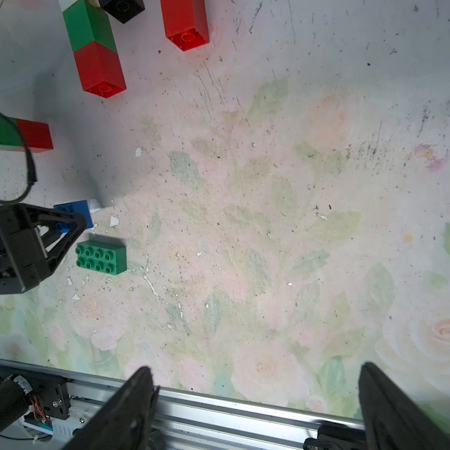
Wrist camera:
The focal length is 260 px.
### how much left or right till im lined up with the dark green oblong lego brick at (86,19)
left: 0.177 meters

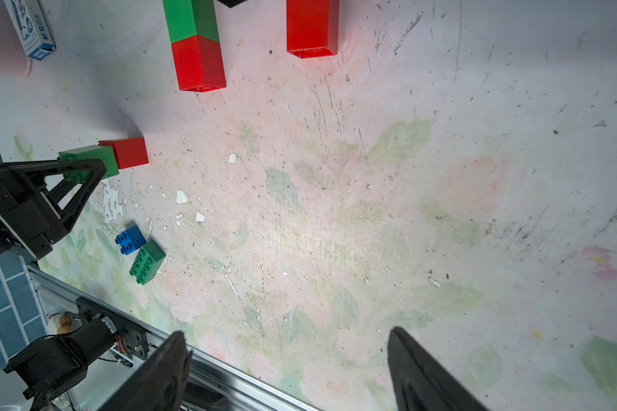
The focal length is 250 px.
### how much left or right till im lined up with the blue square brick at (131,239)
left: 0.227 meters

